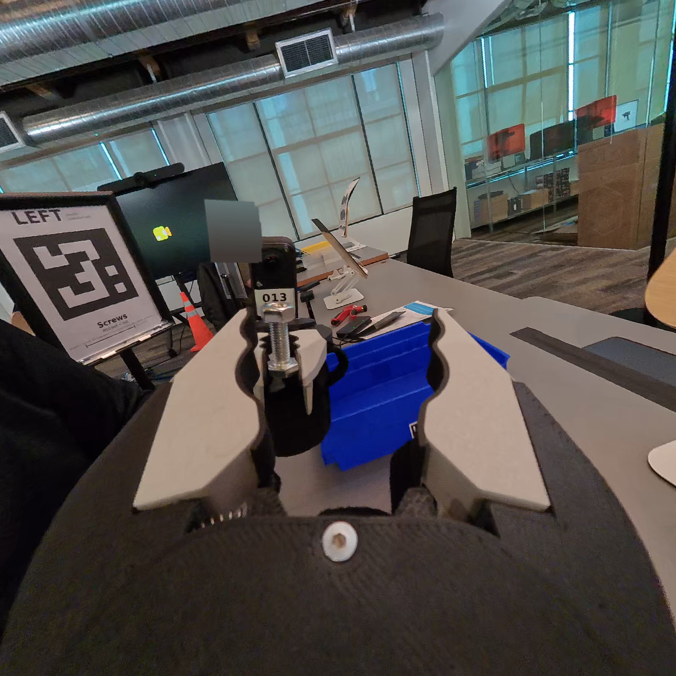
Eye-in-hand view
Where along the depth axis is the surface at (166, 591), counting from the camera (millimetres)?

45 mm

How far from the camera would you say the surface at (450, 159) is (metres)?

4.763 m

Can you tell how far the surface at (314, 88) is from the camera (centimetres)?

444.9 cm

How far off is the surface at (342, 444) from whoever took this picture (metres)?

0.413 m

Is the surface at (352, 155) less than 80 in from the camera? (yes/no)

no

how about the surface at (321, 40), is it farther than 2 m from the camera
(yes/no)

yes

